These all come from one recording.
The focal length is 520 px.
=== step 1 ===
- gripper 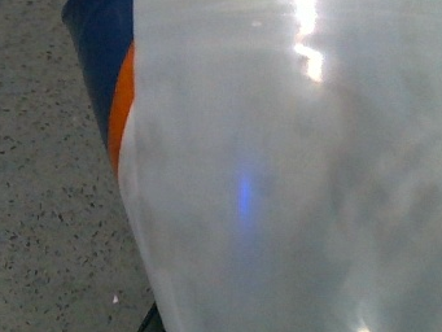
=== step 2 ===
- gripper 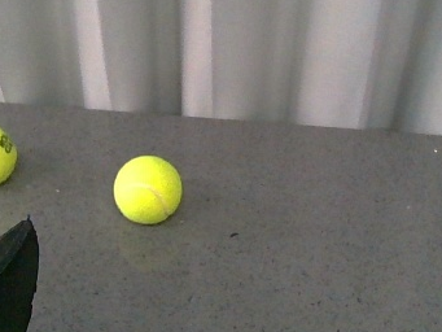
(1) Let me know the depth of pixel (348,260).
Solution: Approximately 49.8 centimeters
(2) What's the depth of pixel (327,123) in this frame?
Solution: Approximately 71.0 centimeters
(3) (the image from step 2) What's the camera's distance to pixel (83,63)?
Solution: Approximately 68.2 centimeters
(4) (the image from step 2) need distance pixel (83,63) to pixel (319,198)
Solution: Approximately 35.6 centimeters
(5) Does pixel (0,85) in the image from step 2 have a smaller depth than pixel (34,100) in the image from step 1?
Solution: No
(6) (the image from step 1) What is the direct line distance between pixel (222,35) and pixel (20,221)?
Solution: Approximately 18.2 centimeters
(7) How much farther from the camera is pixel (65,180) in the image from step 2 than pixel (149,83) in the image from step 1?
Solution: 51.3 centimeters
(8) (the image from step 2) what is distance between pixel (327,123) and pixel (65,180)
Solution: Approximately 35.4 centimeters
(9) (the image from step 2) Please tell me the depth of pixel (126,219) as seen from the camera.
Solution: Approximately 53.0 centimeters
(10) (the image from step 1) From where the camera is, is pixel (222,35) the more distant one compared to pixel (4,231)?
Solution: No
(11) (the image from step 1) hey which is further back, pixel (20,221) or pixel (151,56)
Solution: Pixel (20,221)
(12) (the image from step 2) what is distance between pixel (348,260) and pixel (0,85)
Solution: Approximately 51.3 centimeters
